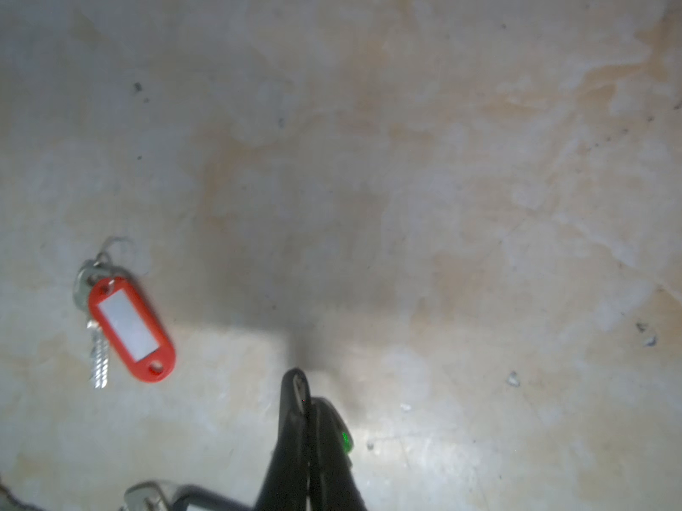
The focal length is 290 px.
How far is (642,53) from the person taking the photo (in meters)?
0.120

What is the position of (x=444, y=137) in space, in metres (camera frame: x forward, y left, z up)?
(0.121, -0.041, 0.045)

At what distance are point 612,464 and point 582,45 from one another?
0.165 meters

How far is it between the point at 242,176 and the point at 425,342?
0.104 m

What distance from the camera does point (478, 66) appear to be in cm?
11.9

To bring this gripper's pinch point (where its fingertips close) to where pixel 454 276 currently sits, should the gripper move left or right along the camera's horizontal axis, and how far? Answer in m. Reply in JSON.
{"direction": "right", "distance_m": 0.056}

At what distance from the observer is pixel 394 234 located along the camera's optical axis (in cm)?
12.4

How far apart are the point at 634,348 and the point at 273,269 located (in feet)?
0.512

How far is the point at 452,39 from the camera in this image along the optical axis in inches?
4.63

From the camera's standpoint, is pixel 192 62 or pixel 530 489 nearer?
pixel 192 62

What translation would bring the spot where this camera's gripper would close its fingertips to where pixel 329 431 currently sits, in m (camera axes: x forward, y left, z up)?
(-0.017, -0.005, 0.005)

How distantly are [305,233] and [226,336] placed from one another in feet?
0.186

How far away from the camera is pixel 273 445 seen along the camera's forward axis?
130 millimetres

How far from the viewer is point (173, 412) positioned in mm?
128

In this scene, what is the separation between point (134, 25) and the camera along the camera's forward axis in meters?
0.113

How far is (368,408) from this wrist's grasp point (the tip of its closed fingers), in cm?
4.3

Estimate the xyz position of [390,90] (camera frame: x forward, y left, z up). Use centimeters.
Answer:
(11.9, -2.0, 6.3)

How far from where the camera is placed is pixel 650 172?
125mm

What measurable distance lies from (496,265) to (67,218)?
19.0 centimetres

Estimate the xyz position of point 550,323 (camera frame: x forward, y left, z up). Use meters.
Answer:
(0.129, -0.088, -0.027)

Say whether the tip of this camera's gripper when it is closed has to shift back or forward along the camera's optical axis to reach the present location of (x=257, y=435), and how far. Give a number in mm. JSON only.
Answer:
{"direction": "forward", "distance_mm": 35}

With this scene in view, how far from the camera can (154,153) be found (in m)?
0.118

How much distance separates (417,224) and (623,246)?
0.084 meters
